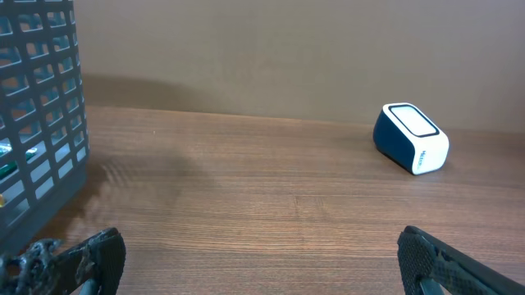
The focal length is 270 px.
Question: Tool tip moves 10cm along its heading. Still short of the basket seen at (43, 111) afterwards?
Answer: yes

Question: Looking at the image, is the basket situated on the gripper's left or right?
Answer: left

